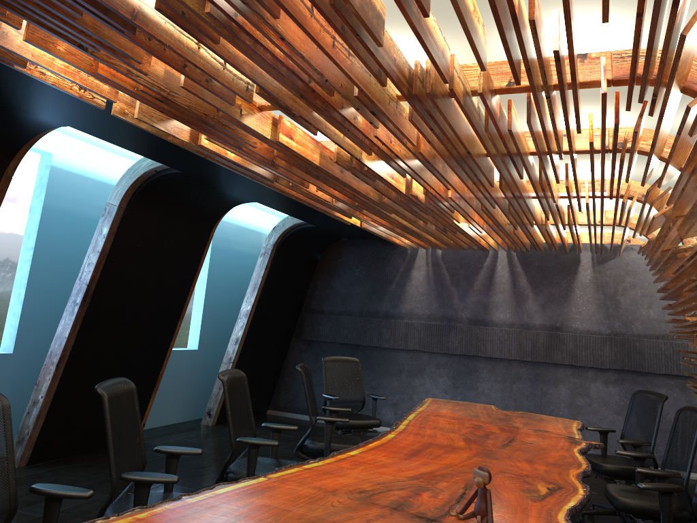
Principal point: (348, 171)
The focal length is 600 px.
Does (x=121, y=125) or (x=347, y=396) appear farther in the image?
(x=347, y=396)

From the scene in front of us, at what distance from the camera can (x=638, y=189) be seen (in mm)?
5949

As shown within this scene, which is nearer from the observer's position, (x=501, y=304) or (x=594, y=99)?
(x=594, y=99)

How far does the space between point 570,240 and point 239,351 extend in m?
5.34

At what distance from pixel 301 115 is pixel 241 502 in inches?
85.6

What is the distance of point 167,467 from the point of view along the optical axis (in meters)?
3.70

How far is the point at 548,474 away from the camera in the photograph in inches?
150

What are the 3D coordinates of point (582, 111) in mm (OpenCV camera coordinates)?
(2012, -519, 5122)

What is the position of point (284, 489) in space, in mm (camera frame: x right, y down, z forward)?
(-320, 1601, 3005)

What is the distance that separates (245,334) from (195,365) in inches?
38.8

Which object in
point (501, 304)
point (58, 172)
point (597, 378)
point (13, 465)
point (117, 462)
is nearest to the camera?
point (13, 465)

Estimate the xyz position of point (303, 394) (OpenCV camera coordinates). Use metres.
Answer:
(-0.76, 3.79, 10.16)

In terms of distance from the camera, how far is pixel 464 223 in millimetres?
7760

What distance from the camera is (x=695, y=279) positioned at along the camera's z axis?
16.6 feet

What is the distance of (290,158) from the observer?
193 inches

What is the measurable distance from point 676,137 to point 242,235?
823 cm

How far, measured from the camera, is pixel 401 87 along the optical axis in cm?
327

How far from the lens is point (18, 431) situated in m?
6.02

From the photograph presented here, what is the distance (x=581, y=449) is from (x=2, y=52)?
4947mm

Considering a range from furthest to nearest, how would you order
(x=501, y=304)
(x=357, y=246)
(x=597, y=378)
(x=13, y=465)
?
1. (x=357, y=246)
2. (x=501, y=304)
3. (x=597, y=378)
4. (x=13, y=465)

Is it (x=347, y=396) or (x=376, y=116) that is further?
(x=347, y=396)

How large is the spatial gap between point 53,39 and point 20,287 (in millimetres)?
4489

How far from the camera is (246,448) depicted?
4.64 m
